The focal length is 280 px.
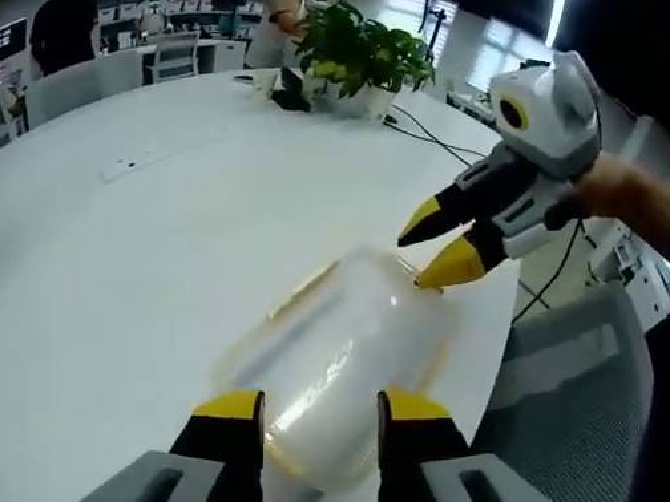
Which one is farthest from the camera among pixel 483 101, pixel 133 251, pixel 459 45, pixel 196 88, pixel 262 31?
pixel 459 45

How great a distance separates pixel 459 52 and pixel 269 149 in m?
5.19

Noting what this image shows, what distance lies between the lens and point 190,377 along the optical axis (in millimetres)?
186

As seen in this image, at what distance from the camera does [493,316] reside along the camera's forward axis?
0.32 meters

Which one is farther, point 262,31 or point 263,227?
point 262,31

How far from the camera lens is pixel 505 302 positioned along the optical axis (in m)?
0.35

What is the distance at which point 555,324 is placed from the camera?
256 millimetres

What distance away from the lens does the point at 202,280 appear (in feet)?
0.83

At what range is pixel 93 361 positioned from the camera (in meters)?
0.16

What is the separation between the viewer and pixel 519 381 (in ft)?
0.86

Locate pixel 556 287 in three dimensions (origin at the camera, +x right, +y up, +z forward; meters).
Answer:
(1.986, -0.299, 1.927)

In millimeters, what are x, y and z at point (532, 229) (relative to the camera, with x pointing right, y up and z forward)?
(122, 15, 142)

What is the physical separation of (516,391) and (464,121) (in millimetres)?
1402

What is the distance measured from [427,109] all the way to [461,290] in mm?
1103

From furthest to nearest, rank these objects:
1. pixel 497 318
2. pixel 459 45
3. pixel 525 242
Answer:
pixel 459 45 > pixel 497 318 > pixel 525 242

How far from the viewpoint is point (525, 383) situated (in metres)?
0.25

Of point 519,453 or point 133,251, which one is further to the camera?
point 133,251

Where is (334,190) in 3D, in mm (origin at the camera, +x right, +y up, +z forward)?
(-1, 92, 422)

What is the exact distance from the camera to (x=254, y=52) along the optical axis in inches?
50.22

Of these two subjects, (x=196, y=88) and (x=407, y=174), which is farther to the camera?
(x=196, y=88)

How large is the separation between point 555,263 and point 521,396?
2.79 meters

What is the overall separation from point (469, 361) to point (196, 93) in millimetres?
889

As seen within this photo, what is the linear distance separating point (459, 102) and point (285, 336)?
3258mm
